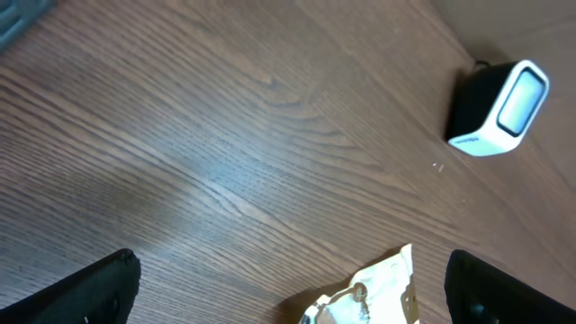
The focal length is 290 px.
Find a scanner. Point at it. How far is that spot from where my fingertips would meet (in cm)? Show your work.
Where the fingertips would meet: pixel (286, 266), depth ~ 9.5 cm
Scanner: pixel (501, 107), depth ~ 38.2 cm
Forward = object depth - fingertip depth = 38.2 - 9.5 = 28.7 cm
Right of the fingertips ~ 28.1 cm
Down from the fingertips ~ -10.7 cm
Distance = sqrt(forward**2 + right**2 + down**2) = sqrt(28.7**2 + 28.1**2 + (-10.7)**2) = 41.6 cm
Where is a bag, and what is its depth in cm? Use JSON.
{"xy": [378, 292], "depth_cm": 35.0}
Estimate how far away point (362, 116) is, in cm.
36.0
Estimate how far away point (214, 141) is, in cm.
27.4
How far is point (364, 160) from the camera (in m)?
0.363
